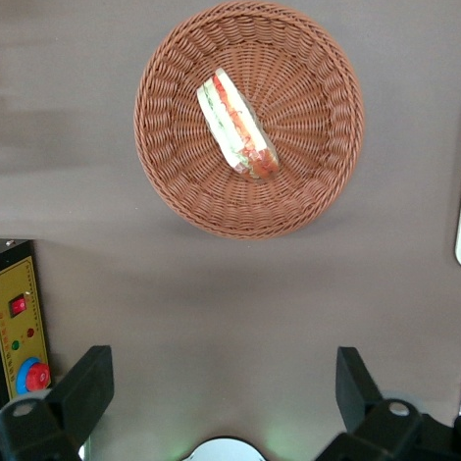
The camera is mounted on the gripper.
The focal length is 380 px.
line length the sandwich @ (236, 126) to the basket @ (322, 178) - 5.8 inches
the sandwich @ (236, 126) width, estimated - 2.0 inches
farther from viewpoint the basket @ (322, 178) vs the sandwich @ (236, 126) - the basket
